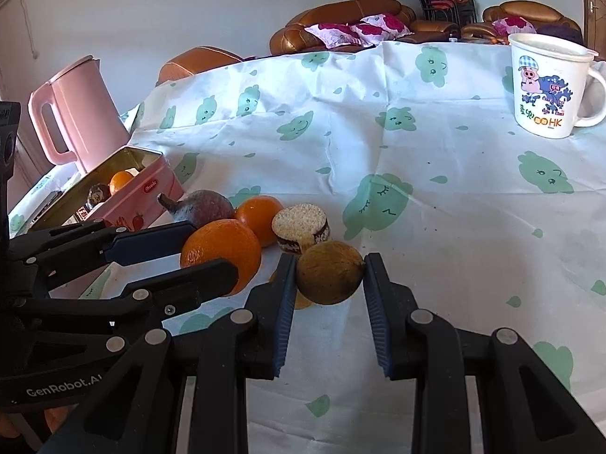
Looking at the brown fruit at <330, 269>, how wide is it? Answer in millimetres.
26 mm
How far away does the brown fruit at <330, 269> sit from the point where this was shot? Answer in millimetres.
106 mm
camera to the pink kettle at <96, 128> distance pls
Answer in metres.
0.410 m
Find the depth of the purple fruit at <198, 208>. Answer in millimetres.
175 mm
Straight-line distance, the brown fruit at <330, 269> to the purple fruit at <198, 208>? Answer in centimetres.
11.2 cm
